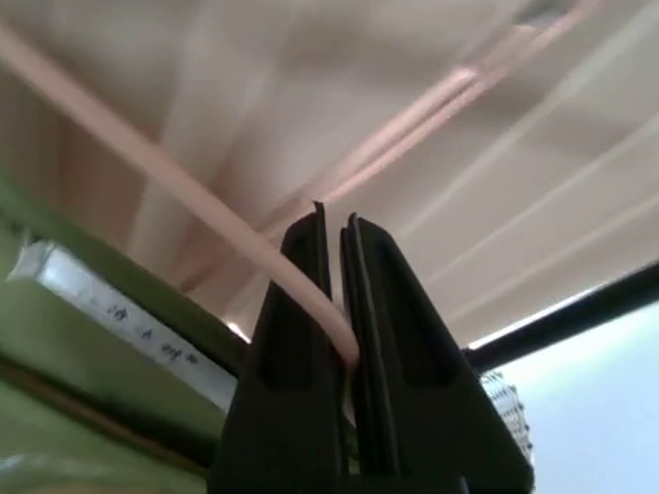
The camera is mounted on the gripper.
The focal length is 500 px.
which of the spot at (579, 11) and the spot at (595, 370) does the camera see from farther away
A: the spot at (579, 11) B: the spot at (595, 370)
B
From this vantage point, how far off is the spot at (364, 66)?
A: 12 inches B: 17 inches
B
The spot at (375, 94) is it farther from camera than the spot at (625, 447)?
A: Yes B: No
B
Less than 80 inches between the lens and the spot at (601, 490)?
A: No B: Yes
B
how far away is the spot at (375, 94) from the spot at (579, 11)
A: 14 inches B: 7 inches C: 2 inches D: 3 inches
B
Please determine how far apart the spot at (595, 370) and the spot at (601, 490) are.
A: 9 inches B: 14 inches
A
